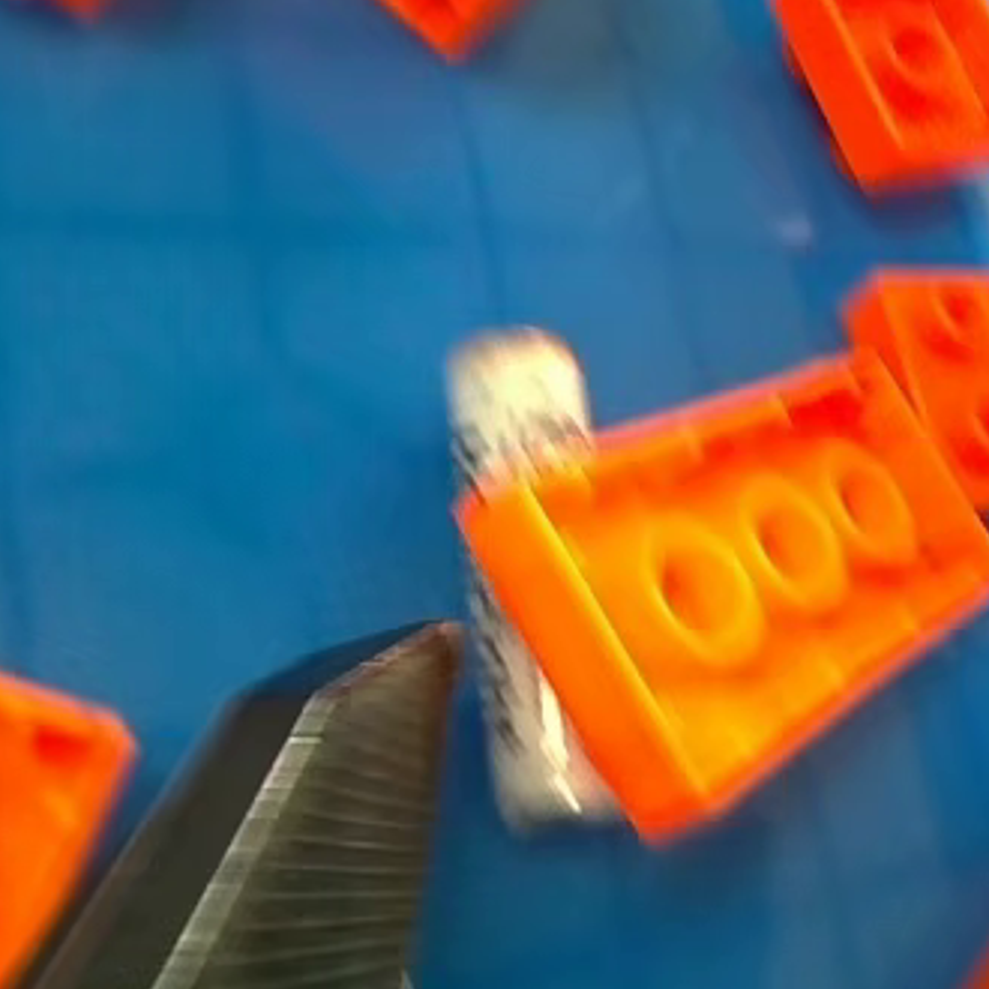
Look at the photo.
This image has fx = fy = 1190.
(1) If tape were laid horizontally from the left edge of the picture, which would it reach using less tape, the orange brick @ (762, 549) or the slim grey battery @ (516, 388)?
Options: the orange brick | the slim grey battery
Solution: the slim grey battery
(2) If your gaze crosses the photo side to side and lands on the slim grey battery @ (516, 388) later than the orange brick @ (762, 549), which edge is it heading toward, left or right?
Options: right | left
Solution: left
